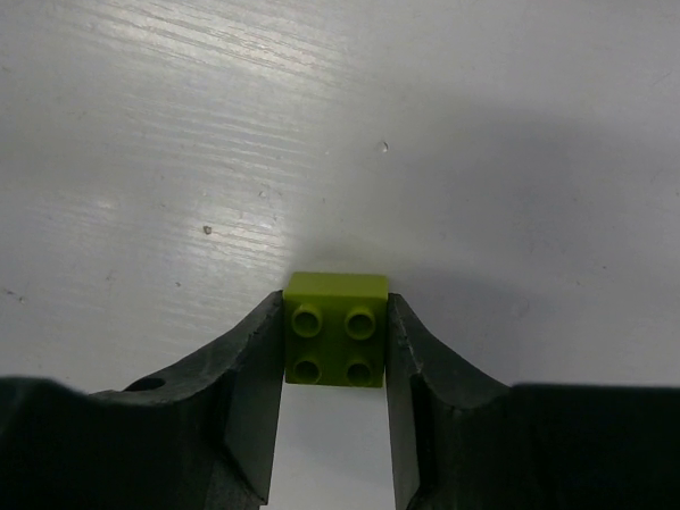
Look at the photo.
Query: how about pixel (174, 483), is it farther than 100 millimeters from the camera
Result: nope
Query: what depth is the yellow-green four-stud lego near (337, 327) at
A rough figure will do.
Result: Looks like 133 millimeters.
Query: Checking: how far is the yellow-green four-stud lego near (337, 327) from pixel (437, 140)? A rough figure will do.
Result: I'd say 64 millimeters.
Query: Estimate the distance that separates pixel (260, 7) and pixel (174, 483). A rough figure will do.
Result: That's roughly 120 millimeters.
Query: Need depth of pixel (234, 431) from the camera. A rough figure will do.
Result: Roughly 83 millimeters.
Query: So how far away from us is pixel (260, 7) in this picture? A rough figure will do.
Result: 126 millimeters from the camera.
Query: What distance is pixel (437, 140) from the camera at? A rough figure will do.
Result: It's roughly 133 millimeters from the lens.
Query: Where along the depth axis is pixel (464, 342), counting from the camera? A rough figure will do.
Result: Its depth is about 151 millimeters.
